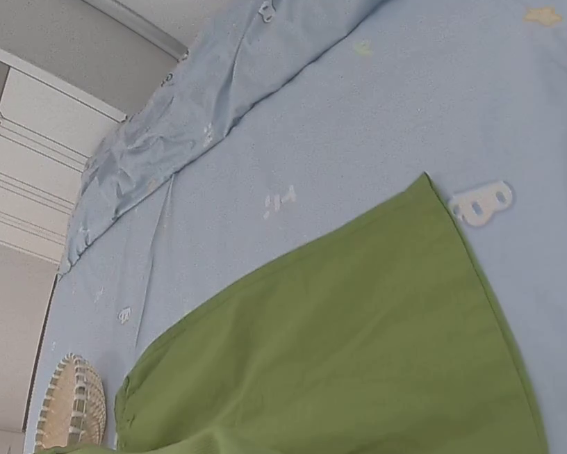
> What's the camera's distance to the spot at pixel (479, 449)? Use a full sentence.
The spot at pixel (479, 449) is at a depth of 17.3 centimetres.
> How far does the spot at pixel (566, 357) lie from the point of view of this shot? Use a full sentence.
In camera coordinates, the spot at pixel (566, 357) has a depth of 17.4 centimetres.
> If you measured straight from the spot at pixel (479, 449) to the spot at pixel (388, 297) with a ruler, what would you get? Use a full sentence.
Measured in 3D, the distance from the spot at pixel (479, 449) to the spot at pixel (388, 297) is 12.8 centimetres.
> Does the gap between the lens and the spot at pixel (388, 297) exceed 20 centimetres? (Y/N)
Y
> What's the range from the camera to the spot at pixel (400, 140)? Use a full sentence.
The camera sees the spot at pixel (400, 140) at a depth of 34.3 centimetres.
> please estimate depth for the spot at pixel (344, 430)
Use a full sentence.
The distance from the camera to the spot at pixel (344, 430) is 23.3 centimetres.
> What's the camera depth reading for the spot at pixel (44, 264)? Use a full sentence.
The distance from the camera to the spot at pixel (44, 264) is 240.6 centimetres.
